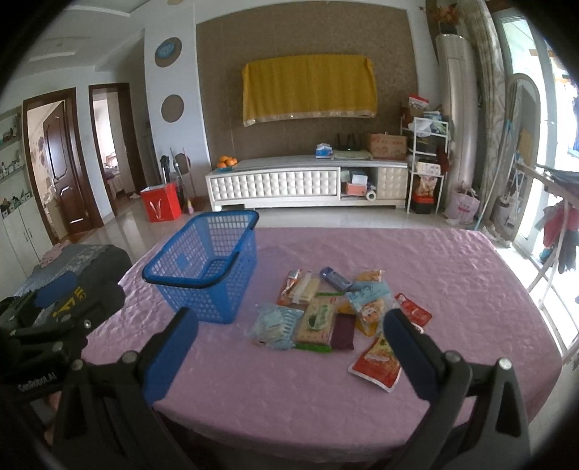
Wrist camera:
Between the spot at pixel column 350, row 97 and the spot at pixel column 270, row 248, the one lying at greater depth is the spot at pixel column 350, row 97.
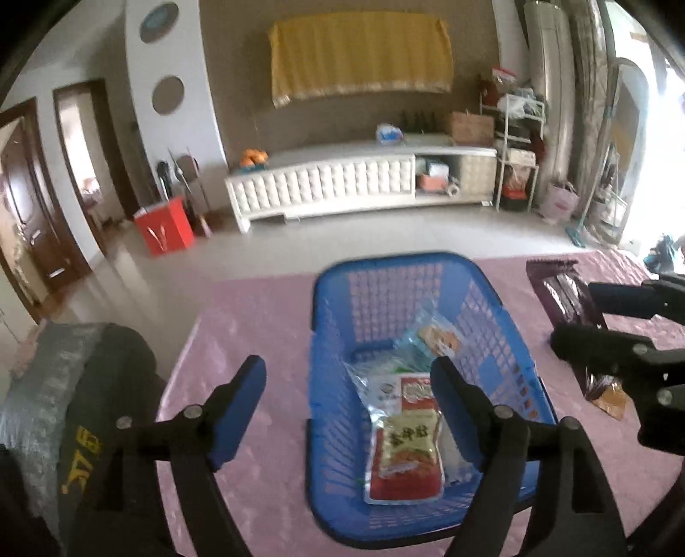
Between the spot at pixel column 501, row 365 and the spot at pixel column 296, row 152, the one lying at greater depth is the spot at pixel column 296, row 152.
